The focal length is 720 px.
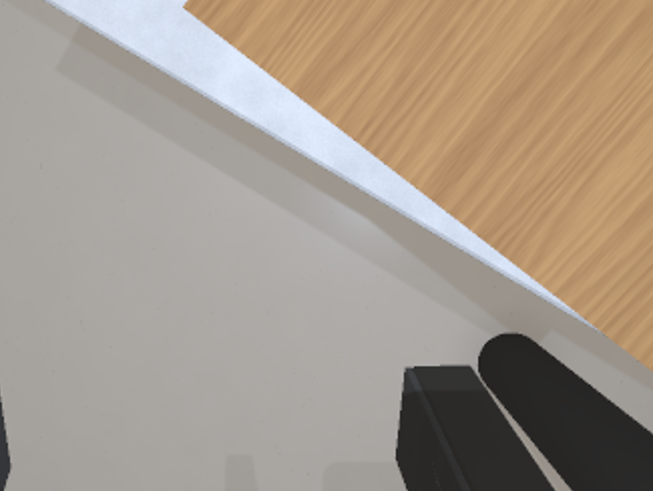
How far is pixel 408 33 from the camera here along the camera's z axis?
367mm

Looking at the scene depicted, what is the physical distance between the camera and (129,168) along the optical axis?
3.383 ft

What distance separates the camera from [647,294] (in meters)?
0.39

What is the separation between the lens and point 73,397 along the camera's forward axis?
1.07 meters

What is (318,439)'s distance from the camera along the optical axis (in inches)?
42.69

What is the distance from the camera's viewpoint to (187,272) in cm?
105.1

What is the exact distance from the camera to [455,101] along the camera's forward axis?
372mm

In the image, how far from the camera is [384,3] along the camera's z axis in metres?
0.36
